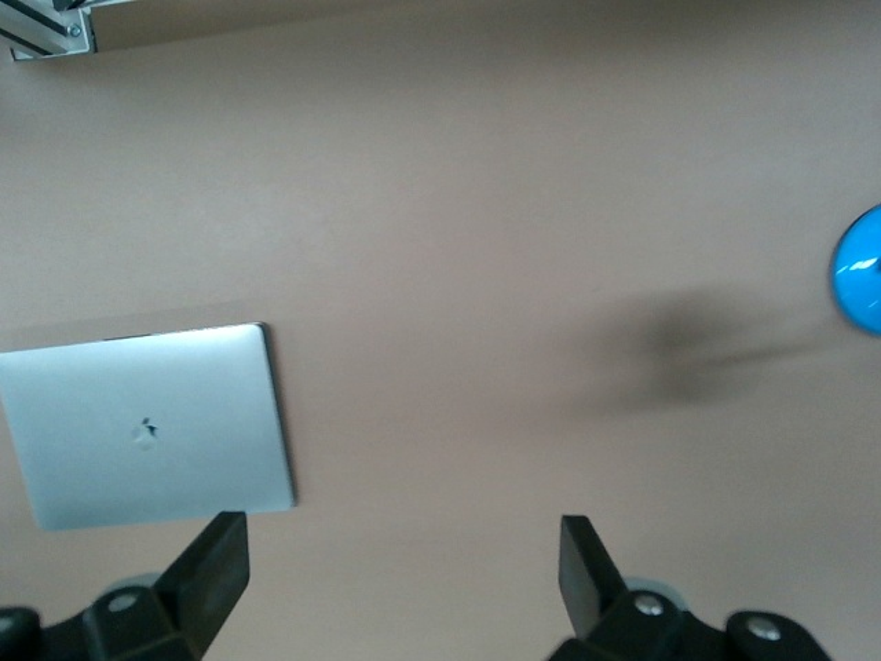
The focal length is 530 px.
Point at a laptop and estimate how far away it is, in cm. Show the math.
Location: (147, 427)
Edge pixels: (14, 445), (278, 415)
Size in the image = sqrt((278 - 14)^2 + (445 - 415)^2) = 266 px
Actual size ≈ 30.6 cm
Depth = focal length * actual size / size in the image = 530 * 30.6 / 266 = 61.0 cm
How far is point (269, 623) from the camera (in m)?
0.621
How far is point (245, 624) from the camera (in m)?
0.622
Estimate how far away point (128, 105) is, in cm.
54.4
